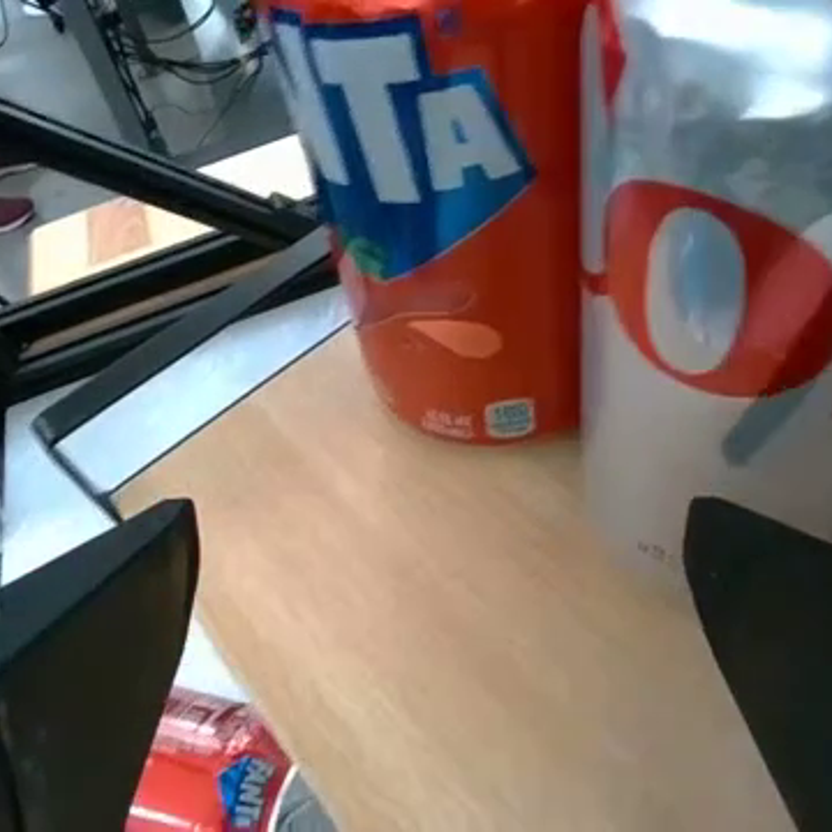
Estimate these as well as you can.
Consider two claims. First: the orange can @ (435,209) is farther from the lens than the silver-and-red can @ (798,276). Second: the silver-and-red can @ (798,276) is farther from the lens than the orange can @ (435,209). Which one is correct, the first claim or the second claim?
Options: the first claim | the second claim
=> the first claim
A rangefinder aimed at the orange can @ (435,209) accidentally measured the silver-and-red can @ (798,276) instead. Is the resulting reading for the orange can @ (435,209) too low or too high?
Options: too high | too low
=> too low
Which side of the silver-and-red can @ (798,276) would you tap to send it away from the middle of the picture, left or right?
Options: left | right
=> left
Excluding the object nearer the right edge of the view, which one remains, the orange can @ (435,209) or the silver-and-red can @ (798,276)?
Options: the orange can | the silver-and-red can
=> the orange can
